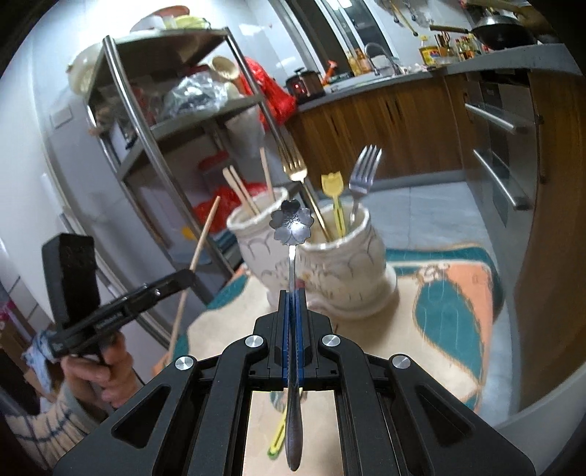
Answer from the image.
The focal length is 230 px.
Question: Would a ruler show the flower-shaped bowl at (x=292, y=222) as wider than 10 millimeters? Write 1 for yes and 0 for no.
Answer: 1

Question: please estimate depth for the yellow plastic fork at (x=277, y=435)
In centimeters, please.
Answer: about 16.3 centimeters

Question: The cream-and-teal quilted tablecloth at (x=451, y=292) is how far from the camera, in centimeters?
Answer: about 21.7 centimeters

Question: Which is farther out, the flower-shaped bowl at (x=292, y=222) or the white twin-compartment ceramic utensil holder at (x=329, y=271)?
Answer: the white twin-compartment ceramic utensil holder

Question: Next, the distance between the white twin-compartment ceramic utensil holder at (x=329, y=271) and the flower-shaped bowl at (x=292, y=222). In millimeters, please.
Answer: about 91 millimeters

